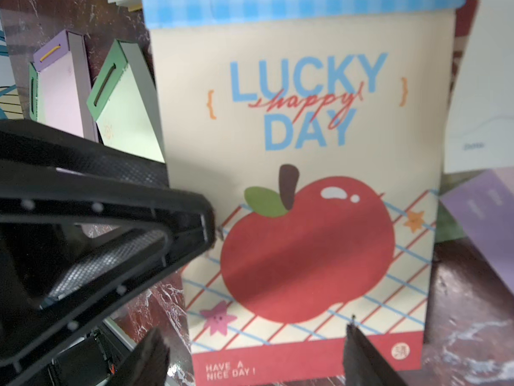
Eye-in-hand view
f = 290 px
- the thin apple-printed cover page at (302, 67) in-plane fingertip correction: 0.6 inches right; 3.0 inches up.
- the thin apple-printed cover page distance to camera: 3.5 inches.
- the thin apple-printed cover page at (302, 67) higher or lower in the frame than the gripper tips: Higher.
